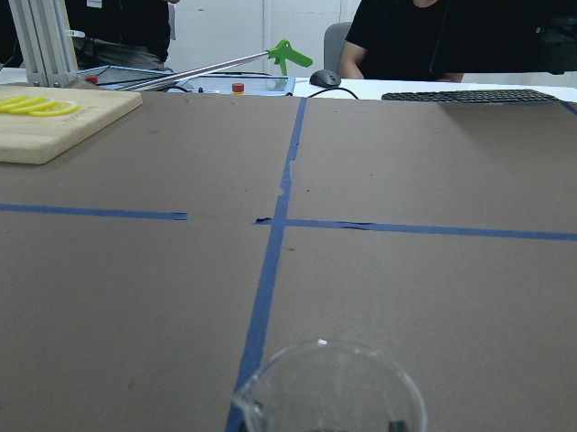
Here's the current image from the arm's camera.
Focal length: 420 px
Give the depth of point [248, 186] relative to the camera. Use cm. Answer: Approx. 38.4 cm.
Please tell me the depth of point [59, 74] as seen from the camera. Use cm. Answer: Approx. 65.2 cm.
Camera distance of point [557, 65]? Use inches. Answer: Approx. 29.5 in.
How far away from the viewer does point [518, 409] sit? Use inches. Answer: Approx. 7.4 in.
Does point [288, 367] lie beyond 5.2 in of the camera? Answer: Yes.
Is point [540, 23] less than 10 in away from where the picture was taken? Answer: No.
